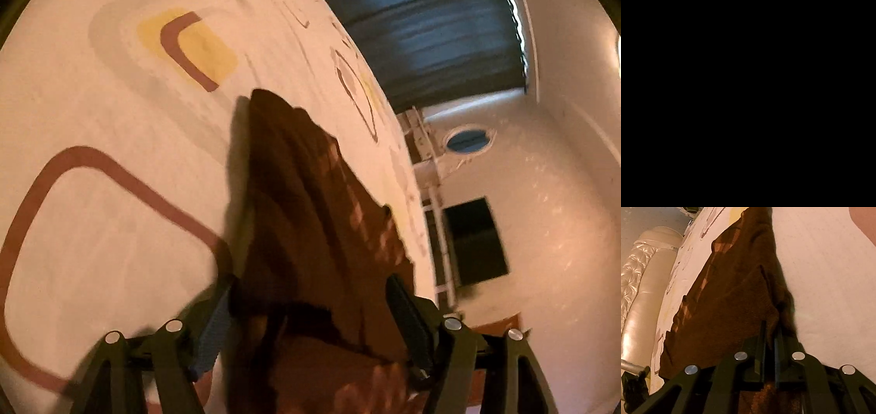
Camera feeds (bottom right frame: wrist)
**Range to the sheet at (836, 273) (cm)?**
Its depth is about 8.9 centimeters.

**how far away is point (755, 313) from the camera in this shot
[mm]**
133 millimeters.

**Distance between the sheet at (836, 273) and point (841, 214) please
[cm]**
Roughly 5.3 centimeters in a straight line.

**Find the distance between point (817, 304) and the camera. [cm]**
Roughly 9.7 centimeters from the viewpoint.

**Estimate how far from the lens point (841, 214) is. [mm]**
Estimated at 92 millimeters.

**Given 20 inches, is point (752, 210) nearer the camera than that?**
yes

